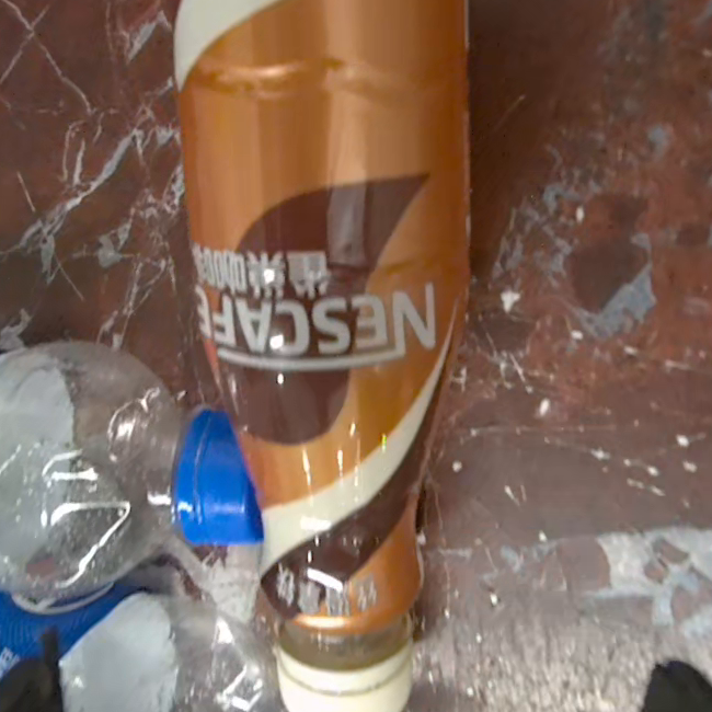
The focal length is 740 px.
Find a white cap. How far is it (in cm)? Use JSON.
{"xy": [343, 707], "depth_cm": 16.3}
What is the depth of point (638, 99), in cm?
16.1
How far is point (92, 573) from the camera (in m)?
0.18
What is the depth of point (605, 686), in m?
0.17
